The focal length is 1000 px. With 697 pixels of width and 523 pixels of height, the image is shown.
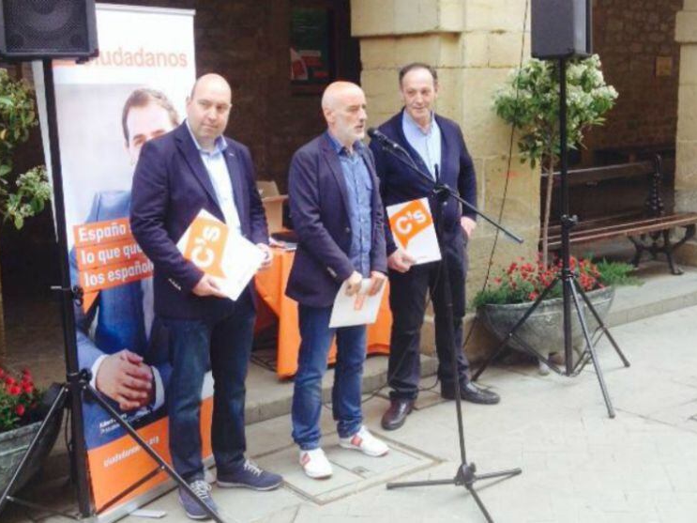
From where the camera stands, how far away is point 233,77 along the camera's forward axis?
10.3 m

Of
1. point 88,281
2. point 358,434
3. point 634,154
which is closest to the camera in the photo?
point 88,281

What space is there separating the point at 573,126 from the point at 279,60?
5.25 meters

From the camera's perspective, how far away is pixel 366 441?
4.85 m

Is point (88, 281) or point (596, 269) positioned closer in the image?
point (88, 281)

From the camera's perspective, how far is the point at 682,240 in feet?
28.7

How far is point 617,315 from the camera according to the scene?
727cm

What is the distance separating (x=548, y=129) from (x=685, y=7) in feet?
11.0

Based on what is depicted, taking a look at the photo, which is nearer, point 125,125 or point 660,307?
point 125,125

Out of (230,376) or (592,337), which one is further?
(592,337)

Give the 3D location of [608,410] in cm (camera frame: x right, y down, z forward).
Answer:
(140, 80, 539)

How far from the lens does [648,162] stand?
29.6 ft

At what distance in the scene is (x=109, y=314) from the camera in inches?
163

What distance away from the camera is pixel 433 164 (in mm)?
5195

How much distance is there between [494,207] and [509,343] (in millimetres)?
899

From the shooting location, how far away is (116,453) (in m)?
4.16

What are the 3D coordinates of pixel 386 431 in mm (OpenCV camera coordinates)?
(196, 887, 5223)

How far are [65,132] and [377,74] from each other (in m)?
2.92

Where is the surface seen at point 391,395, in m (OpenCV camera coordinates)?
(0.23, 0.72, 5.37)

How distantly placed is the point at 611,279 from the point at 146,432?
3758 millimetres

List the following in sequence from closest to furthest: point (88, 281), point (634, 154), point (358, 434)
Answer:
1. point (88, 281)
2. point (358, 434)
3. point (634, 154)

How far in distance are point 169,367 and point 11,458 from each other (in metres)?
0.76

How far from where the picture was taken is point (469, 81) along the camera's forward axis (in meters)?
6.16
